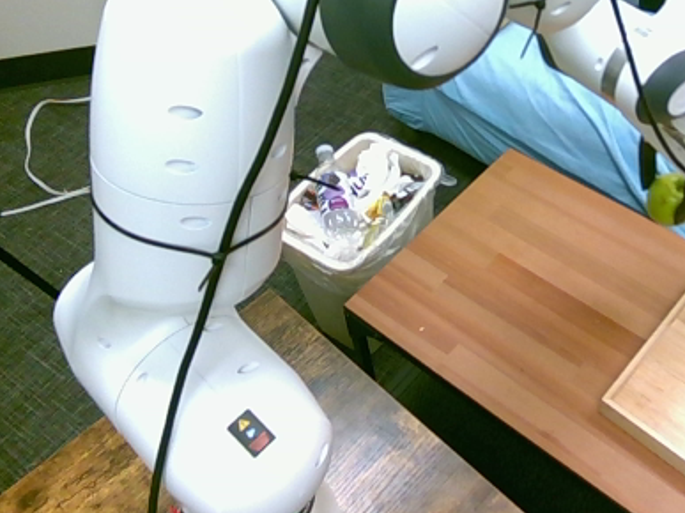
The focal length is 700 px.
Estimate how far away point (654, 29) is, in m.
0.675
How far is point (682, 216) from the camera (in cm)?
89.5
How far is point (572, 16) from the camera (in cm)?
51.4
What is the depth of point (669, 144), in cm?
84.9
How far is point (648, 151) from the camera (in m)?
0.915
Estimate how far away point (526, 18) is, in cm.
51.4
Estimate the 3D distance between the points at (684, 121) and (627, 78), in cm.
13.2
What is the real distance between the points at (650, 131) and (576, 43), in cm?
21.8
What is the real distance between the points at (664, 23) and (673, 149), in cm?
21.4
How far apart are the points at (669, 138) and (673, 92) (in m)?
0.190
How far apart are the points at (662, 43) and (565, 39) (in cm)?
10.2
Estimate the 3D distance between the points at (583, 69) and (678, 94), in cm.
10.0
